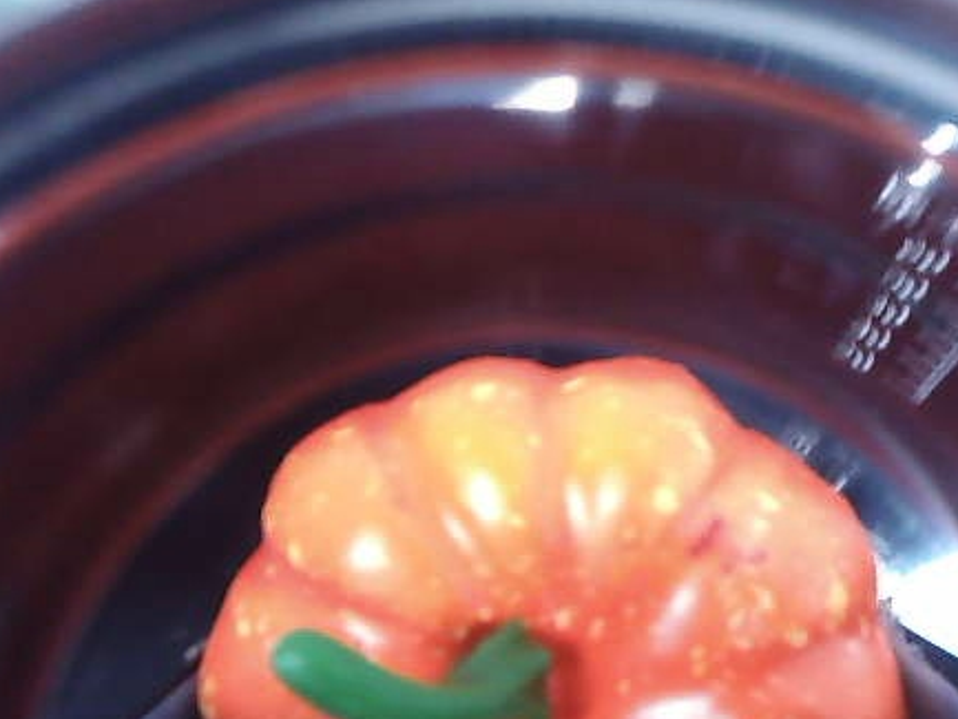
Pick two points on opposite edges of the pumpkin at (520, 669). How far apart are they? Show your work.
Real size: about 7.6 cm
Edges: (200, 669), (897, 669)
Apparent size = 897 - 200 = 697 px
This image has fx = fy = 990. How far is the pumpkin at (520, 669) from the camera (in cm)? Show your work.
Depth = focal length * real size / apparent size = 990 * 7.6 / 697 = 10.8 cm
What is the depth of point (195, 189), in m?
0.160
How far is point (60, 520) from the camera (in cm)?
17.5
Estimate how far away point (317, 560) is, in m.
0.104
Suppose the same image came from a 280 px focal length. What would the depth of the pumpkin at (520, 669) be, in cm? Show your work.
Depth = focal length * real size / apparent size = 280 * 7.6 / 697 = 3.1 cm
